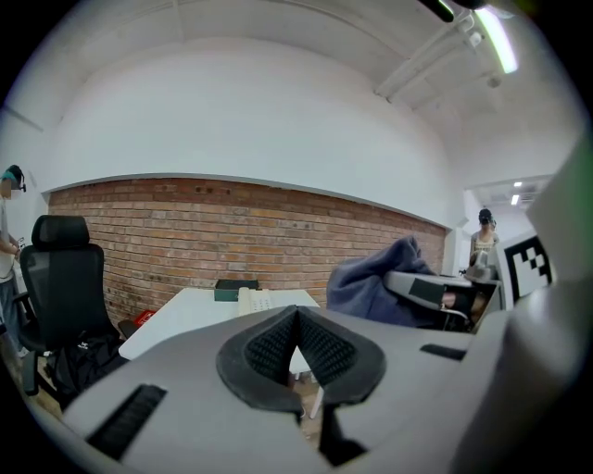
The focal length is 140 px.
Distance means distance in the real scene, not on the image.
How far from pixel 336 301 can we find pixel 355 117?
139.0 centimetres

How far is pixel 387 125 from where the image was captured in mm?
1020

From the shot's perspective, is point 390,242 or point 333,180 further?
point 390,242

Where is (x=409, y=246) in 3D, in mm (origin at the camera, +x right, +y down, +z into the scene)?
(125, 11, 131)

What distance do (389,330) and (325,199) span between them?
101.0 cm

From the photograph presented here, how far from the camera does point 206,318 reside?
0.501 meters

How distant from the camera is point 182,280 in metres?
0.736

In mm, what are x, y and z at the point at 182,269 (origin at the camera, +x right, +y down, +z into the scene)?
(-727, 213, 735)

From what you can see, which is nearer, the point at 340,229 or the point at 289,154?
the point at 289,154

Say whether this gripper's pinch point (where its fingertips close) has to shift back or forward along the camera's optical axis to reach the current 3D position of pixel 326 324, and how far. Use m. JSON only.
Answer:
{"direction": "back", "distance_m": 0.032}

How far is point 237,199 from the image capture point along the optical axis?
832 mm

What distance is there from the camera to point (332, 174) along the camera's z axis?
85.6 cm

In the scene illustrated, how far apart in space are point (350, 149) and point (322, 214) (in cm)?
53.4

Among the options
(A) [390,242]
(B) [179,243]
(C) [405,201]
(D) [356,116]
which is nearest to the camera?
(B) [179,243]

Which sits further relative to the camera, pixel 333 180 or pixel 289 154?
pixel 333 180

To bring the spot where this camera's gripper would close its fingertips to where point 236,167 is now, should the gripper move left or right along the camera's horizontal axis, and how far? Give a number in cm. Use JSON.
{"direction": "left", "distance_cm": 33.5}

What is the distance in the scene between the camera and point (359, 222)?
1.098 m

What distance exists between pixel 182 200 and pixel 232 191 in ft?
1.101

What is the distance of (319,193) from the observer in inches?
35.89

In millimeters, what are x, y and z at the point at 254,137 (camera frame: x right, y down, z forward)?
(-246, -586, 705)

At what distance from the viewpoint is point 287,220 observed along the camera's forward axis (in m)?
0.925

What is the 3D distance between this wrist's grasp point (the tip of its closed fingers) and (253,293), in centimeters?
66.4

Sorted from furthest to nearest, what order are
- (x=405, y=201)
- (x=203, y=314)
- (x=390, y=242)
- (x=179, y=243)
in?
(x=390, y=242), (x=405, y=201), (x=179, y=243), (x=203, y=314)

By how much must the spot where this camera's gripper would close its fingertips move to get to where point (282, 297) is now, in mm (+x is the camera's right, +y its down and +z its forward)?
(-95, 325, 711)

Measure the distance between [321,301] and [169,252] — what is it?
1.116 meters

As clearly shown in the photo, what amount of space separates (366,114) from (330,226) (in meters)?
1.104

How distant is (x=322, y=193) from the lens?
0.907 metres
